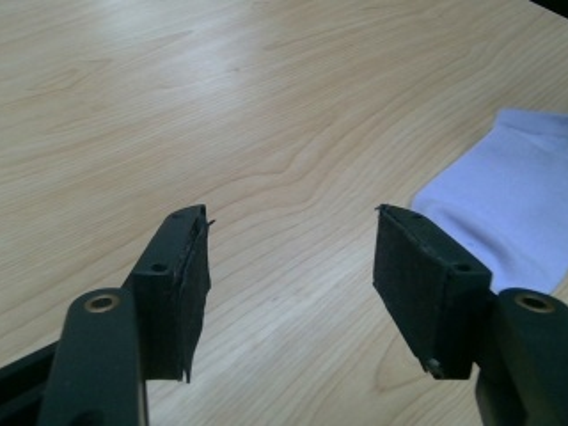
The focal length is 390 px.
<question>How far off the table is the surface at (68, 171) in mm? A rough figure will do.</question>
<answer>roughly 0 mm</answer>
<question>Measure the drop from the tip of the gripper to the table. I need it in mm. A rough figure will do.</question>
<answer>roughly 85 mm</answer>
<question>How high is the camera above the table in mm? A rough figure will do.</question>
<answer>roughly 178 mm</answer>
